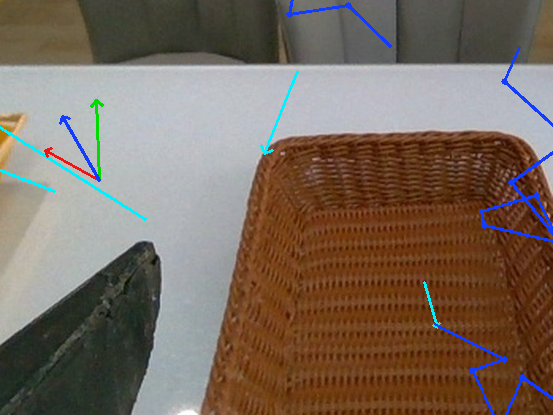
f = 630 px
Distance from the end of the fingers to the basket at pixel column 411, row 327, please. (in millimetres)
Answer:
About 399 mm.
